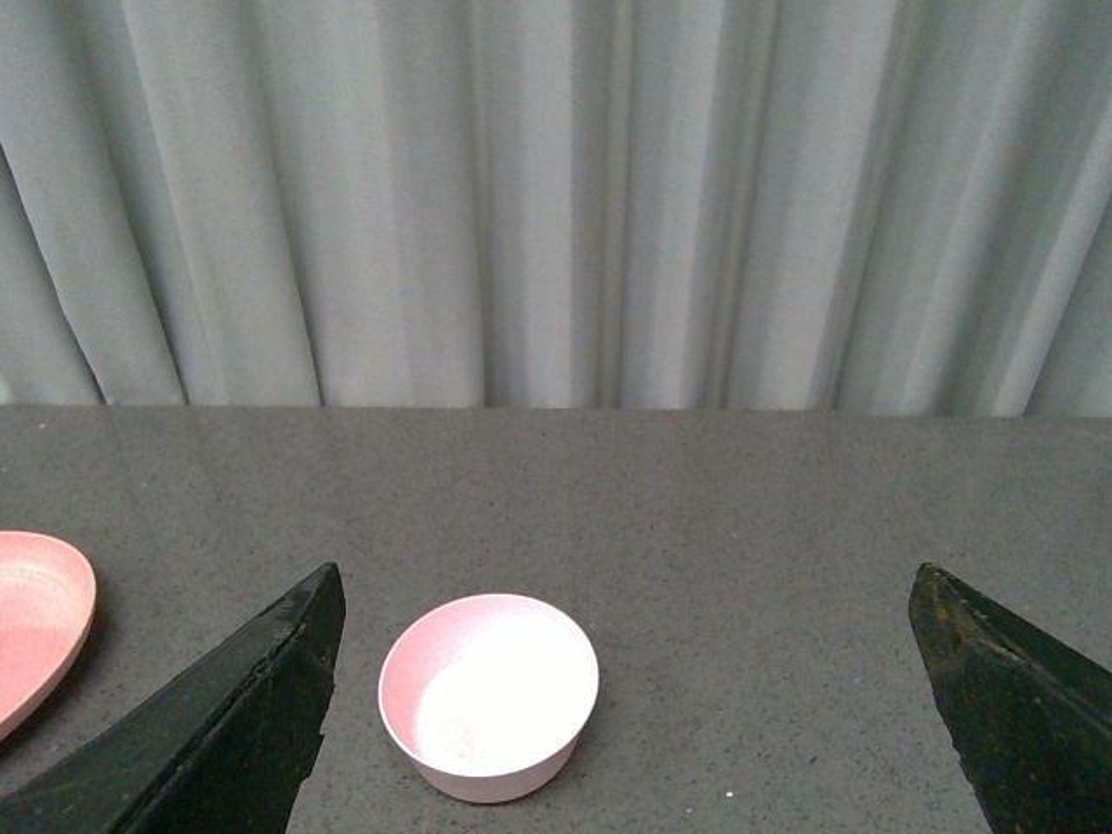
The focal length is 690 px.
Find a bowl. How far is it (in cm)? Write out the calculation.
Pixel: (489, 697)
Endpoints: (438, 788), (532, 598)
Span in pixels = sqrt((532 - 438)^2 + (788 - 598)^2) = 212 px
True span ≈ 12.2 cm
Depth = focal length * true span / span in pixels = 690 * 12.2 / 212 = 39.7 cm
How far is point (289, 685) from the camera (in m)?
0.082
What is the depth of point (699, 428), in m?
0.712
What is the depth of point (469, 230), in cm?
66.2
